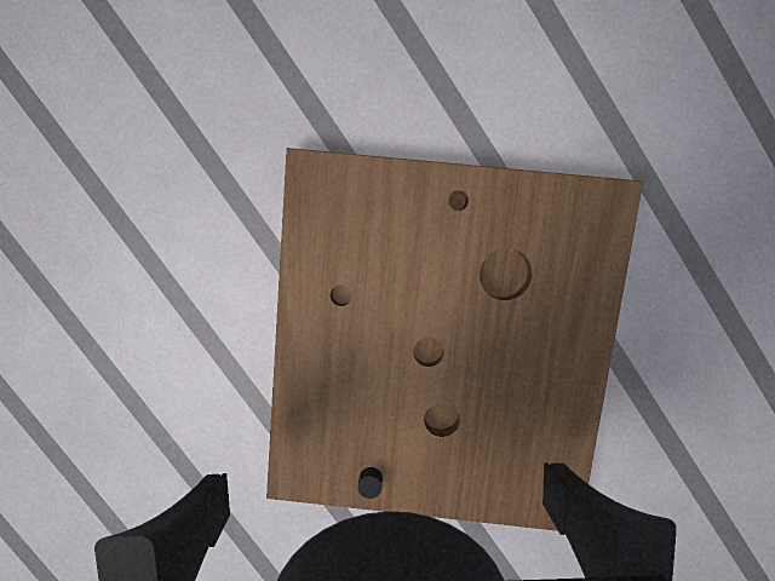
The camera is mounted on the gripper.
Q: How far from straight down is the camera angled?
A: About 9 degrees
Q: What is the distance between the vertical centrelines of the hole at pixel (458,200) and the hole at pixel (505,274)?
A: About 3 centimeters
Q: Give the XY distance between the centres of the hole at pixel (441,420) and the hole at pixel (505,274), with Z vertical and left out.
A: About 6 centimeters
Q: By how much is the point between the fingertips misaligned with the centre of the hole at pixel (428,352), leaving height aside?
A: About 4 centimeters
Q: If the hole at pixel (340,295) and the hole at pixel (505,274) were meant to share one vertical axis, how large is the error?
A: About 6 centimeters
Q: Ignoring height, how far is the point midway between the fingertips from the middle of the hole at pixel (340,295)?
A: About 7 centimeters
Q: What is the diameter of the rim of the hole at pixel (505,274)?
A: About 2 centimeters
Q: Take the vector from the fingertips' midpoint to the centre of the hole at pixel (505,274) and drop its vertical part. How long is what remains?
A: About 8 centimeters
